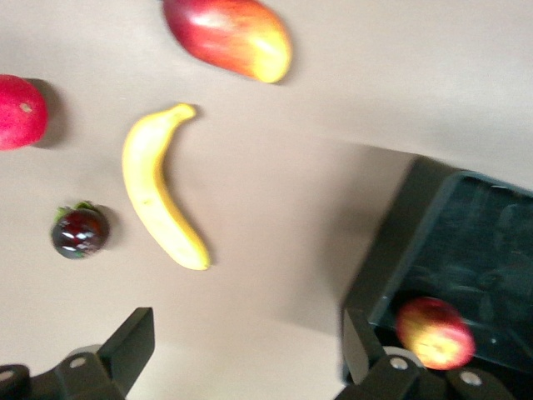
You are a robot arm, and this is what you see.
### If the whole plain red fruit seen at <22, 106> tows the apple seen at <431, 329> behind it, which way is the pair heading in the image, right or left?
Left.

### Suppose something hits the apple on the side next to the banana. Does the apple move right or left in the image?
Right.

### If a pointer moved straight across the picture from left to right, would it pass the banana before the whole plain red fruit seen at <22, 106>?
No.

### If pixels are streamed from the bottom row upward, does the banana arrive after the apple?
Yes.

